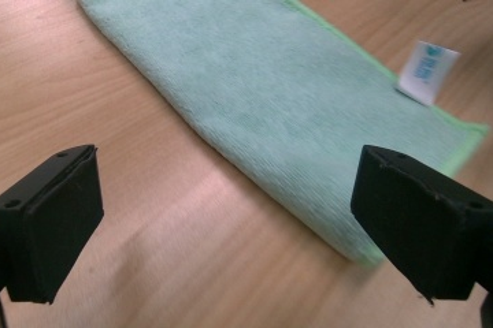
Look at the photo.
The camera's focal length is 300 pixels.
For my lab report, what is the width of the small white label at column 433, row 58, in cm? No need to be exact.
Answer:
2
